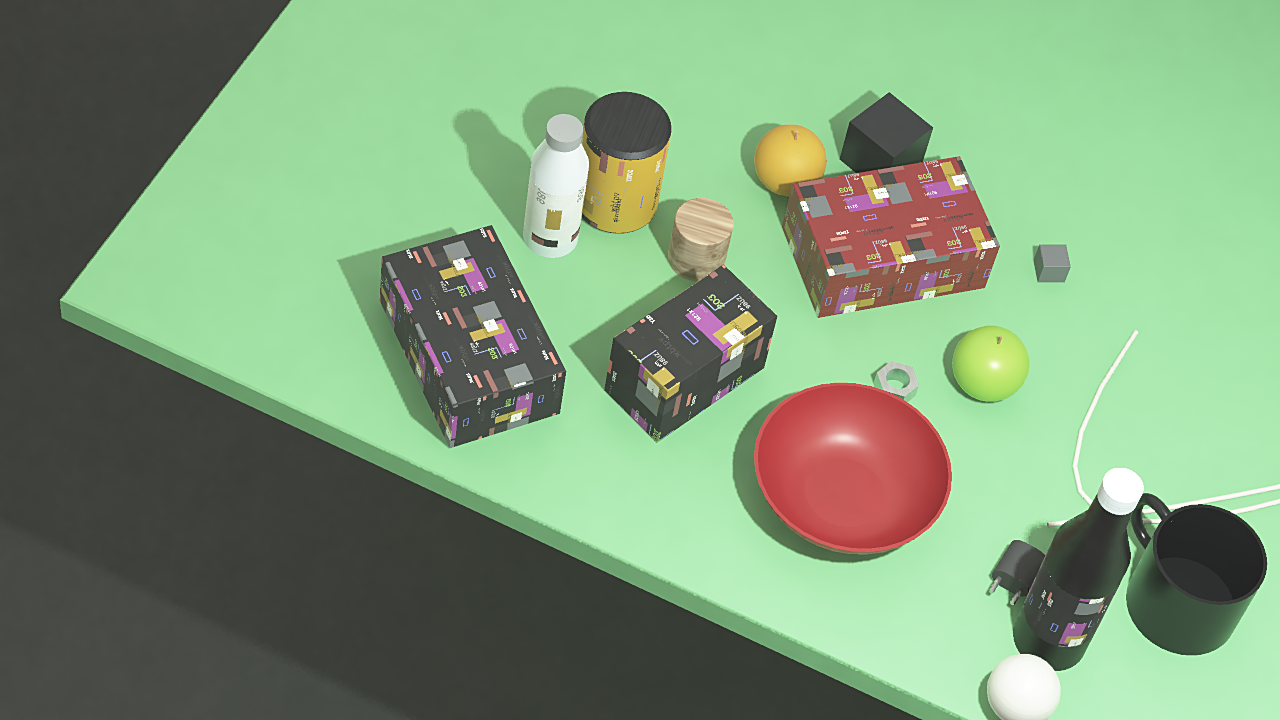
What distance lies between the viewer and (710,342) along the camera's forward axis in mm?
2188

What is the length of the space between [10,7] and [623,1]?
1.063m

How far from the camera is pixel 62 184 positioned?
10.191ft

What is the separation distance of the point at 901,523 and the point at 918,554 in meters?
0.029

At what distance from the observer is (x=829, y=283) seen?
2270 millimetres

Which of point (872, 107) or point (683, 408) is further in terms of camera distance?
point (872, 107)

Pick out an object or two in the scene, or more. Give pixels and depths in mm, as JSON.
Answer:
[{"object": "bottle", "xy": [1079, 575], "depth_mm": 2024}]

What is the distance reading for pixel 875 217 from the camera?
90.57 inches

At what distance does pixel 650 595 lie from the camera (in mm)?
2880

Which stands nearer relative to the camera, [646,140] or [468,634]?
[646,140]

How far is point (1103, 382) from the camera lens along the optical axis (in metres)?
2.300

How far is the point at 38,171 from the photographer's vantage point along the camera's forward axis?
3113mm

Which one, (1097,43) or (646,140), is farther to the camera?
(1097,43)

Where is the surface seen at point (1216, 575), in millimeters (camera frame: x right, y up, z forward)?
(471, -176, 2201)

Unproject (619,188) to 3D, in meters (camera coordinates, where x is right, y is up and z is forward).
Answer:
(-0.017, 0.145, 2.283)

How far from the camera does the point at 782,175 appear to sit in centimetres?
234.3

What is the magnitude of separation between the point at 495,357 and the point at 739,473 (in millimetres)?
223

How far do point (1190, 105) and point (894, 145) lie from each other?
32.1 centimetres
